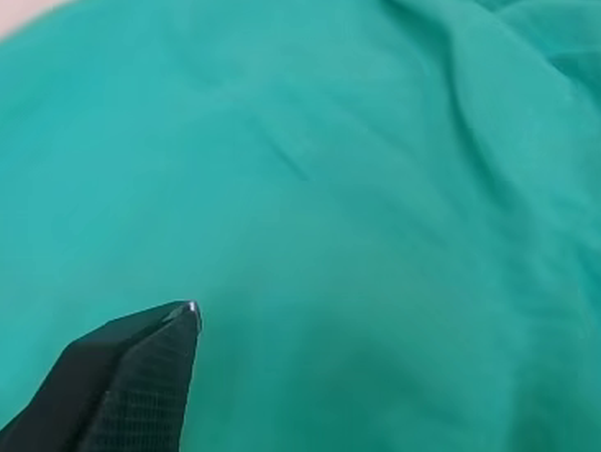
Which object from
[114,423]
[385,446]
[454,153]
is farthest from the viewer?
[454,153]

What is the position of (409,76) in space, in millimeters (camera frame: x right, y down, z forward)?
(37, -50, 216)

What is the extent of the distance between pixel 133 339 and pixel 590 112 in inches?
6.80

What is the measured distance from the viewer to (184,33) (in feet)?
0.77

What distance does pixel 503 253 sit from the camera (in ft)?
0.56

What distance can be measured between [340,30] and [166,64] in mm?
62

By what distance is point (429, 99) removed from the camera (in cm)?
20.9

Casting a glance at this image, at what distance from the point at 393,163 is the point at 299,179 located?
0.094ft

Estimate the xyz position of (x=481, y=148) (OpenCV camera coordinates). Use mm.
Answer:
(54, -23, 190)

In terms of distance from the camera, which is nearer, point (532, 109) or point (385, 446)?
point (385, 446)

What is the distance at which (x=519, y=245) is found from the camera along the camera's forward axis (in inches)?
6.77

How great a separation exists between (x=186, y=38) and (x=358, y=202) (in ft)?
0.31

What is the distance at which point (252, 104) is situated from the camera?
21.4 cm

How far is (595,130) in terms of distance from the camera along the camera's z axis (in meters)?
0.20

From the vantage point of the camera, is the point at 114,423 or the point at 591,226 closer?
the point at 114,423

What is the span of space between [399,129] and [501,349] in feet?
0.26

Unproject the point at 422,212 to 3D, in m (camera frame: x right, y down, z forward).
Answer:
(0.035, -0.004, 0.185)

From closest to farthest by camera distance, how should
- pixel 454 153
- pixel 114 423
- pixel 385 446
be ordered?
pixel 114 423 < pixel 385 446 < pixel 454 153

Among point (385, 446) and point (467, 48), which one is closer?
point (385, 446)

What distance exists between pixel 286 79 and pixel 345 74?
0.065 ft

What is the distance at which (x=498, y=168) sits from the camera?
18.5 cm

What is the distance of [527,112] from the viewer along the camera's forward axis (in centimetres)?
19.9

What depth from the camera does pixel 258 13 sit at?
242 mm
